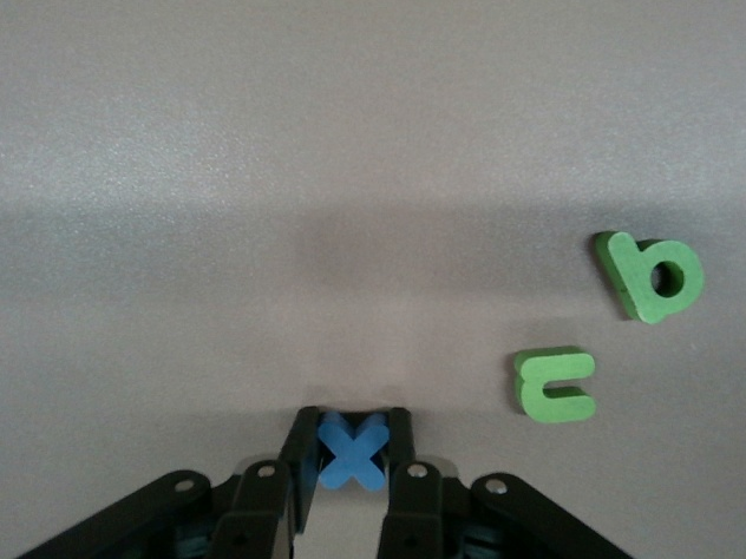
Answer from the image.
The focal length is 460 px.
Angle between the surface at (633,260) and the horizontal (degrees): 2
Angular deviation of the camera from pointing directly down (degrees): 8
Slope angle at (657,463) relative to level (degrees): 0
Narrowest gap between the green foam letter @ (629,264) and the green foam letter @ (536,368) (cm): 1.8
